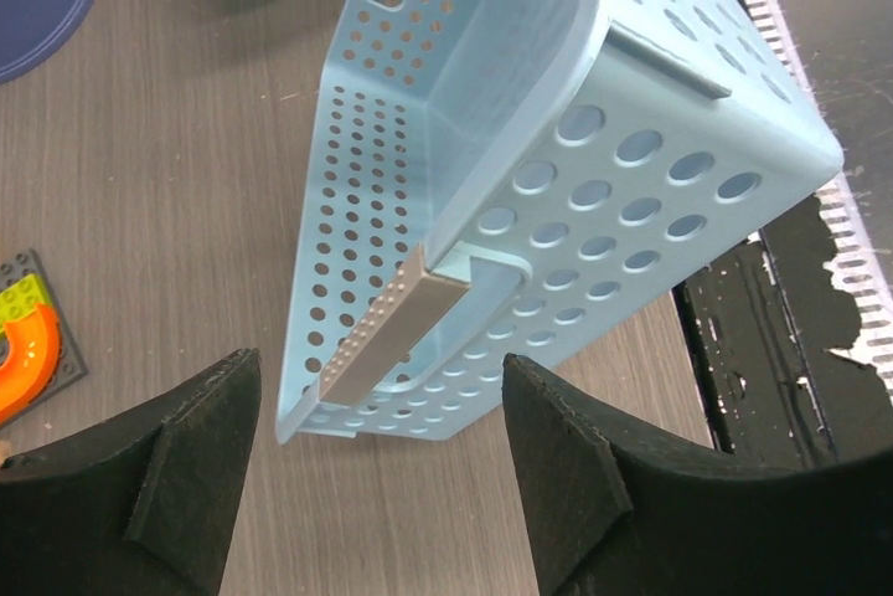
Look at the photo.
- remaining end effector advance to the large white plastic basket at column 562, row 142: 9 mm
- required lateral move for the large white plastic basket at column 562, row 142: Right
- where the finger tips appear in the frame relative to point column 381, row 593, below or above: Above
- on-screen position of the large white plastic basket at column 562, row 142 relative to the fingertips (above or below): Above
